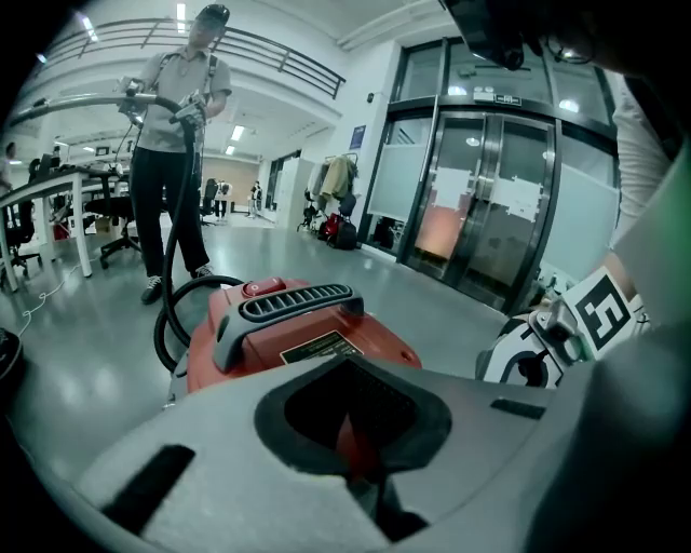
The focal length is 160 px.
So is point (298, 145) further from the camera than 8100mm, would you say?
No

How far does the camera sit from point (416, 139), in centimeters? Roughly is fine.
The camera is 207cm from point (416, 139).

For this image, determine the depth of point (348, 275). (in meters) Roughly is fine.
1.58m, roughly.

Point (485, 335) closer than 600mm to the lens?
No

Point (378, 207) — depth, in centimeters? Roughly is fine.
The depth is 277cm.

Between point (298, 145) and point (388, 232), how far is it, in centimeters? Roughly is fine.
Looks like 435cm.

